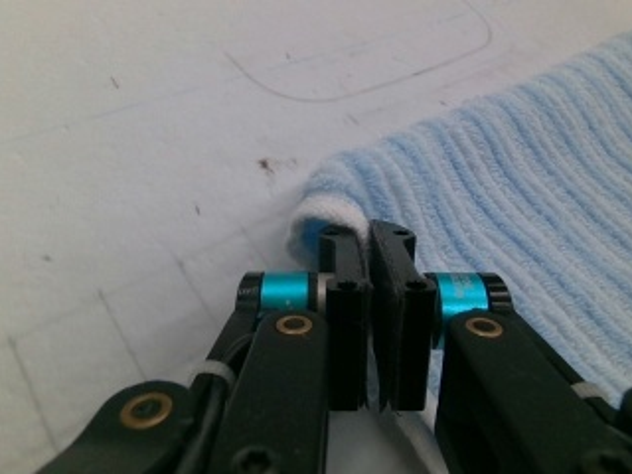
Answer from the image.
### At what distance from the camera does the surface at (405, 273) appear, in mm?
About 81 mm.

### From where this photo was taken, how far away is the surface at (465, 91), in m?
About 0.186 m.

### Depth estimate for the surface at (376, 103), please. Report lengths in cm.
About 16.7 cm.

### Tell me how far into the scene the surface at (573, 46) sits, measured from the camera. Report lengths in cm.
About 23.5 cm.

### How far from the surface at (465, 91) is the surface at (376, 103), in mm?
About 47 mm.

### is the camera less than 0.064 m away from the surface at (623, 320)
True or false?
False.

